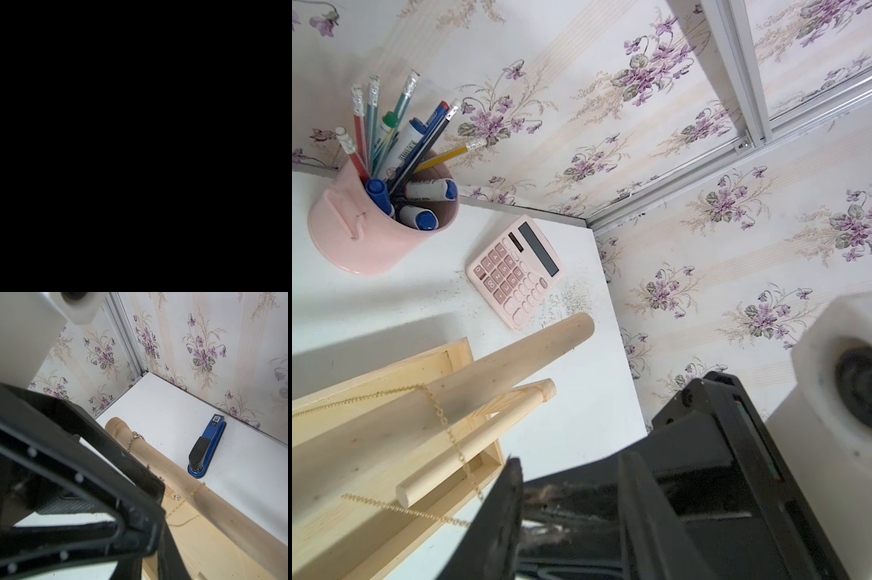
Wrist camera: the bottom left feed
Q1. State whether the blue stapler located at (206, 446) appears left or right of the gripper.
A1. right

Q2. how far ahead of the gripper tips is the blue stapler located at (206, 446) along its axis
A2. around 23.5 centimetres

